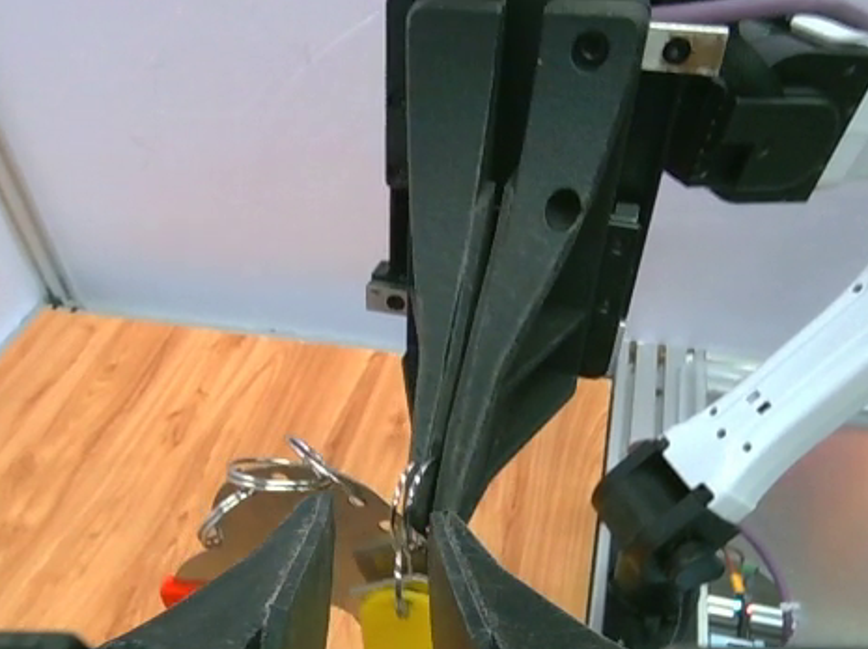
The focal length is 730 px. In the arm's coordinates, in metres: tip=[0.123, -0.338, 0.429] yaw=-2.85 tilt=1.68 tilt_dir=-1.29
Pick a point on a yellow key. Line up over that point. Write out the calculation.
Yellow key: pixel (398, 648)
Spot straight below the gripper: (386, 590)
Offset right in the image ~ 0.002 m
Offset up in the image ~ -0.008 m
Image right, in the arm's axes = (cos(yaw), sin(yaw)) = (cos(-2.85), sin(-2.85)) = (-0.958, -0.287)
Image up, in the arm's axes = (-sin(yaw), cos(yaw)) = (0.287, -0.958)
Move = offset right * image right + offset up * image up = 0.002 * (-0.958, -0.287) + (-0.008) * (0.287, -0.958) = (-0.004, 0.007) m
New position = tip + move = (0.123, -0.338) + (-0.004, 0.007) = (0.119, -0.331) m
Length of the move = sqrt((-0.004)**2 + 0.007**2) = 0.008 m
Lined up to begin with (within 0.02 m)? 0.008 < 0.02, so yes
